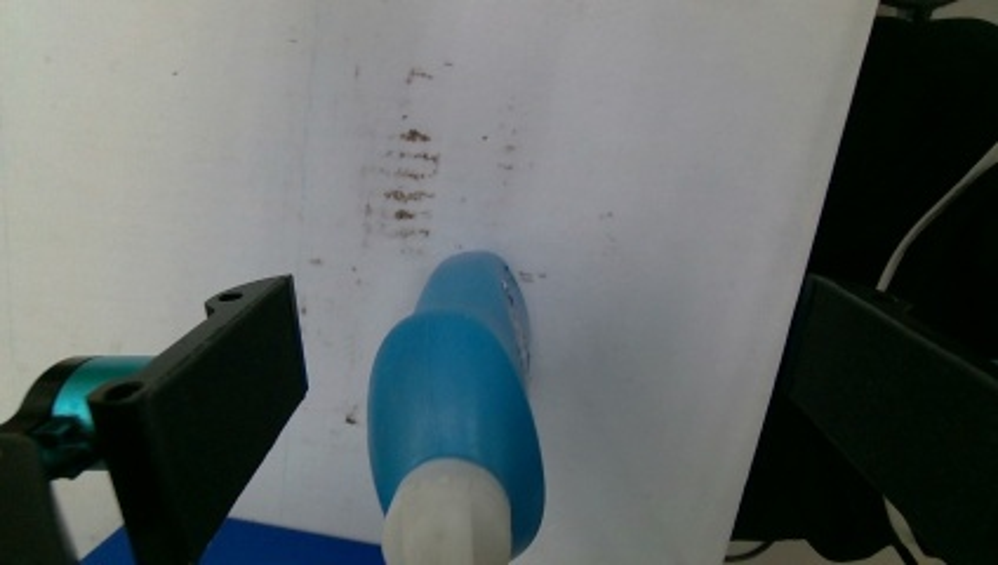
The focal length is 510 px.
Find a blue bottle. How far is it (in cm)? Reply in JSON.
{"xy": [453, 431], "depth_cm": 14.3}
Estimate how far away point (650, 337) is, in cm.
31.2
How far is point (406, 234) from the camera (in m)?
0.305
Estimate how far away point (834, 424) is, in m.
0.087
